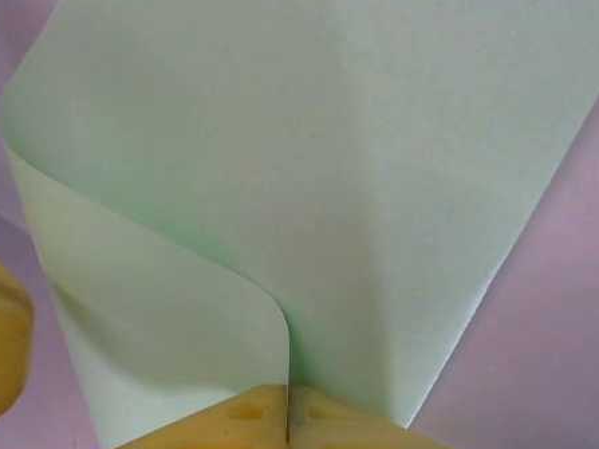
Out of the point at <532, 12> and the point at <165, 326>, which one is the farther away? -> the point at <165, 326>
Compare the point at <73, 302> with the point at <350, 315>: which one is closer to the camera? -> the point at <350, 315>
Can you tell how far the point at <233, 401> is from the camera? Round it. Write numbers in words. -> eight centimetres
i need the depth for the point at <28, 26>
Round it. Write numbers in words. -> twelve centimetres
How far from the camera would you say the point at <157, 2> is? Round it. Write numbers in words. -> ten centimetres
